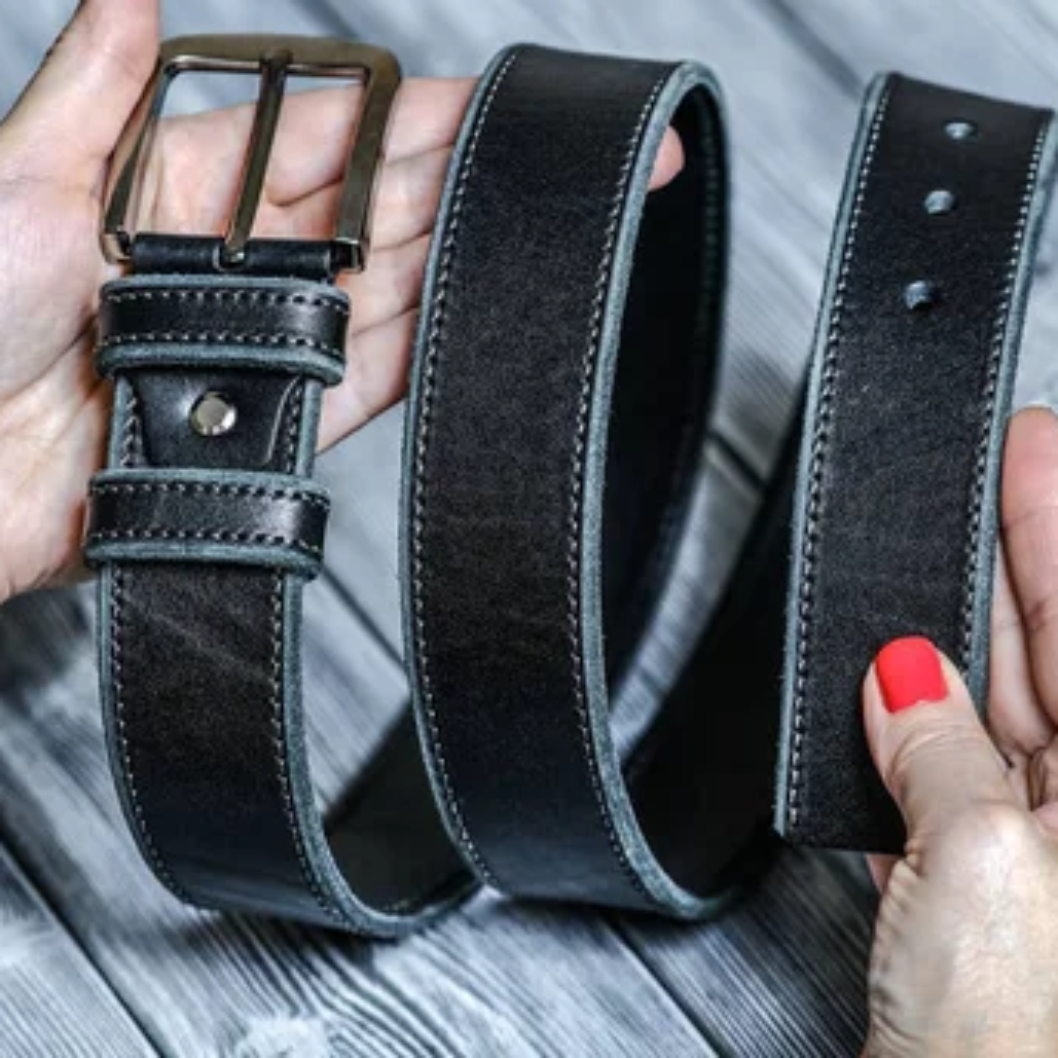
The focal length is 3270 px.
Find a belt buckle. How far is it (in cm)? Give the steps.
Location: (263, 131)
Opposite edges: (112, 168), (393, 100)
Apparent size = √((393 − 112)² + (168 − 100)²) = 289 px
True size ≈ 5.8 cm
Distance from the camera = focal length × true size / apparent size = 3270 × 5.8 / 289 = 65.6 cm
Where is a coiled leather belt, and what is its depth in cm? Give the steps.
Location: (550, 491)
Opposite edges: (115, 741), (1041, 214)
Apparent size = √((1041 − 115)² + (741 − 214)²) = 1065 px
True size ≈ 19.9 cm
Distance from the camera = focal length × true size / apparent size = 3270 × 19.9 / 1065 = 61.1 cm
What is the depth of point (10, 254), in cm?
63.3
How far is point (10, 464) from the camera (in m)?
0.65
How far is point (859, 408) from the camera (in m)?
0.62
